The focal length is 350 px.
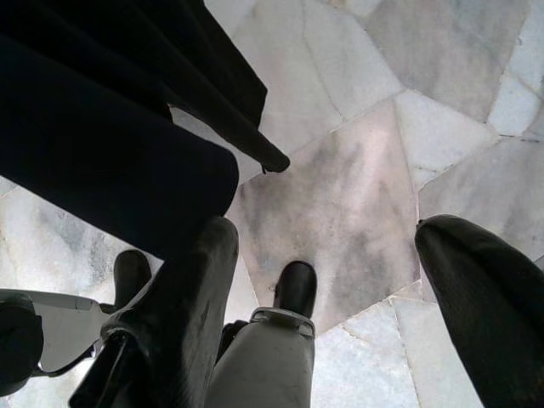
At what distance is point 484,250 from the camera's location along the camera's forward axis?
0.07 metres

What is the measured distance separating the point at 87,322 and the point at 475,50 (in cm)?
78.0

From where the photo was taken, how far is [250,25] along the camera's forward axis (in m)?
0.68

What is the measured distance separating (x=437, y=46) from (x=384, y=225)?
1.164 feet

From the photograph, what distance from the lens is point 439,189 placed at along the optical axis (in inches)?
24.43

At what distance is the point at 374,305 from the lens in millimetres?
609

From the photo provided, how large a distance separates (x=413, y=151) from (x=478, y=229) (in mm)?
592

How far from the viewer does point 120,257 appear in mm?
644

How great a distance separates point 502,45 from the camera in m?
0.64

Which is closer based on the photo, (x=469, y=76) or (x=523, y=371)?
(x=523, y=371)

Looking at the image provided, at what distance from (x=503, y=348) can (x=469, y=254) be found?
19mm

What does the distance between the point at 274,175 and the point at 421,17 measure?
0.41 m

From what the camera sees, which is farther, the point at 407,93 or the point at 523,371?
the point at 407,93

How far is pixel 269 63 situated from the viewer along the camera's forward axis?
66.9 centimetres

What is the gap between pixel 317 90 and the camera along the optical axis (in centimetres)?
65.6

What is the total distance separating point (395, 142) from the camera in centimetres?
63.3

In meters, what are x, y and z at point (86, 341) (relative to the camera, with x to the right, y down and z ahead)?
(-0.232, 0.175, 0.425)

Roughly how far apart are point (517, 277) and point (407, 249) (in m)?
0.59

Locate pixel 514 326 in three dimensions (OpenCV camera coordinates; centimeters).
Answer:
(4.4, 2.3, 6.2)

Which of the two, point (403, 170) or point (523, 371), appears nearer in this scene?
point (523, 371)

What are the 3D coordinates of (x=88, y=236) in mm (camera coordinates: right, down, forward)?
(-356, 70, 661)
